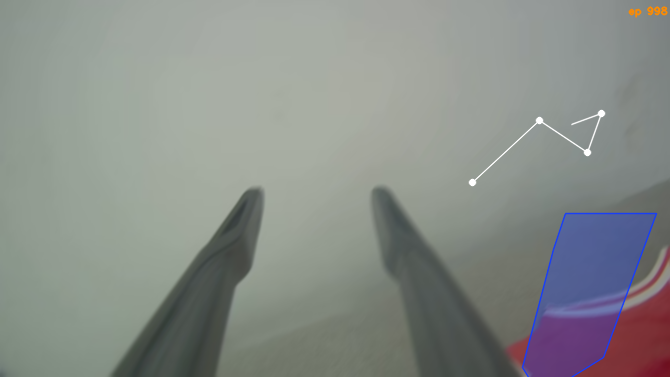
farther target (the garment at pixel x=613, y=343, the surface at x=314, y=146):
The surface at x=314, y=146
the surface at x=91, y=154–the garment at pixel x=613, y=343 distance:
668 millimetres
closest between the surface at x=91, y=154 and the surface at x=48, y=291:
The surface at x=91, y=154
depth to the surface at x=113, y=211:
428 millimetres
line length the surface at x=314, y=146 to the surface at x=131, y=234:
344 millimetres
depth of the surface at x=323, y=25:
401 millimetres
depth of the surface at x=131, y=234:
447 millimetres
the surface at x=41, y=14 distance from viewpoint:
325 millimetres
